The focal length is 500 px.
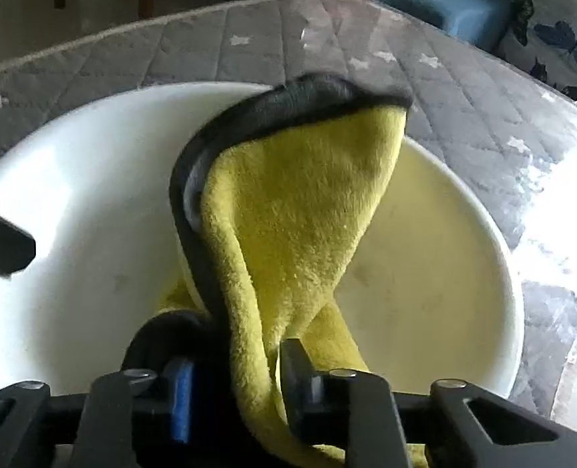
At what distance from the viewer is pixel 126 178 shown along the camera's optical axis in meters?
0.232

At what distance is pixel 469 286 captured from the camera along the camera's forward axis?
0.199 m

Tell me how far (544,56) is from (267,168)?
1.553m

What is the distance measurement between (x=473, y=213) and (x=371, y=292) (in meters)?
0.060

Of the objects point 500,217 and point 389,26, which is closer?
point 500,217

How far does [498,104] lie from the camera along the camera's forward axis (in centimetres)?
42.2

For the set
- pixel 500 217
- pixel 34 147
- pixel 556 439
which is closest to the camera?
pixel 556 439

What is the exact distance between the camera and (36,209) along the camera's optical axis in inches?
7.68

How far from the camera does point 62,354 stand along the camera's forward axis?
0.563ft

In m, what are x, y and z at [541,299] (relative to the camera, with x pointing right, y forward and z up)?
(0.138, 0.245, -0.036)

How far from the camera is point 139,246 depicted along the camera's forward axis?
0.723 ft

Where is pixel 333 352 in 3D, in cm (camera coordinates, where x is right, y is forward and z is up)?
(1.4, 14.7, -3.6)

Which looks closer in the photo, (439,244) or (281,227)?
(281,227)

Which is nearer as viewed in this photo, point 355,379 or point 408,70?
point 355,379

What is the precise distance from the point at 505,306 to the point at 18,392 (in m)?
0.166

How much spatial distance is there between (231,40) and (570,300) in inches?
13.62

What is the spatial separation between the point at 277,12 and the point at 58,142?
1.189 ft

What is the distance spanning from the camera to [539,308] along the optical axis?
24.0 cm

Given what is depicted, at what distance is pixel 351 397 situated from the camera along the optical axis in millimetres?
89

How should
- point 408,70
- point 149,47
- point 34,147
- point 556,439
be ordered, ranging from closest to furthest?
point 556,439 < point 34,147 < point 149,47 < point 408,70

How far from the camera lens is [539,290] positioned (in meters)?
0.250

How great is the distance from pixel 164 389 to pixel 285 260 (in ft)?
0.207

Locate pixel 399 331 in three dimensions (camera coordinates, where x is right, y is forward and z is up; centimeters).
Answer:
(4.8, 20.7, -4.1)
